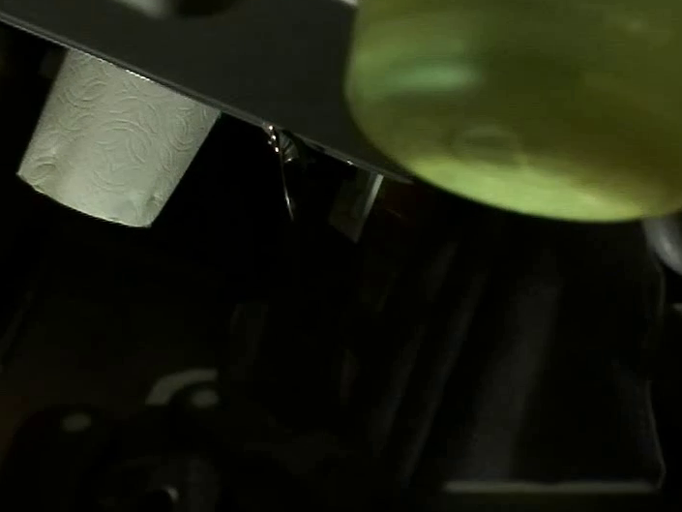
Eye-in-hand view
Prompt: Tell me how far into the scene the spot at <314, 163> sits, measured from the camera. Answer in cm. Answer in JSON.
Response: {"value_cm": 49.6}

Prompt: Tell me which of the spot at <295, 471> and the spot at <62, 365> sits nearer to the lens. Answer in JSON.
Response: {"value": "spot at <295, 471>"}

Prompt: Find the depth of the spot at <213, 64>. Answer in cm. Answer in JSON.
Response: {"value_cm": 43.4}

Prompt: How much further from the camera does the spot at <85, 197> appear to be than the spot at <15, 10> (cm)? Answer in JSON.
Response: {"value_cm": 21.0}

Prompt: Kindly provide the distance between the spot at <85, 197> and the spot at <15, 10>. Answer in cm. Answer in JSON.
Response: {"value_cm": 23.0}

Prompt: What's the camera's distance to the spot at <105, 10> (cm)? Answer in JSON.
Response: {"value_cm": 40.7}

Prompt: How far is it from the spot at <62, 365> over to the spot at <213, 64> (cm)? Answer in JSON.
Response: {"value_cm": 52.8}

